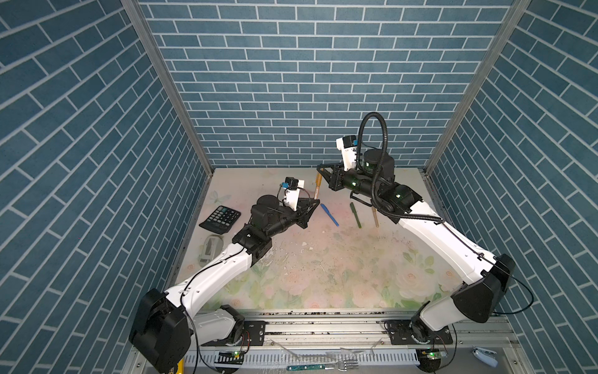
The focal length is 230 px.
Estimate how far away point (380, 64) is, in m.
0.858
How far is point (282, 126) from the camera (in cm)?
106.4
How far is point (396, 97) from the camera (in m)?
0.960
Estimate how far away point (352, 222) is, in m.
1.036
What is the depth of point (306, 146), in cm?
115.1
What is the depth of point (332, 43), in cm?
80.4
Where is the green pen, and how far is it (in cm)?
(358, 220), 103.5 cm
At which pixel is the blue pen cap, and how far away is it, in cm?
(324, 207), 107.8 cm
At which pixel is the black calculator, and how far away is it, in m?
(221, 221), 1.006 m
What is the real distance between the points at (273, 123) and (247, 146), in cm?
19.8
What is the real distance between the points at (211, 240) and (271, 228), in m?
0.443
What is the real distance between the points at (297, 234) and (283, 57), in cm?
69.5
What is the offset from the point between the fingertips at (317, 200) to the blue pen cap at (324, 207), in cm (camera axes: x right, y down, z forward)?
4.1, 4.9, 34.5
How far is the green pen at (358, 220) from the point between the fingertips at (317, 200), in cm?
37.1
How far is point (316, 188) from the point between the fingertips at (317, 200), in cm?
4.5
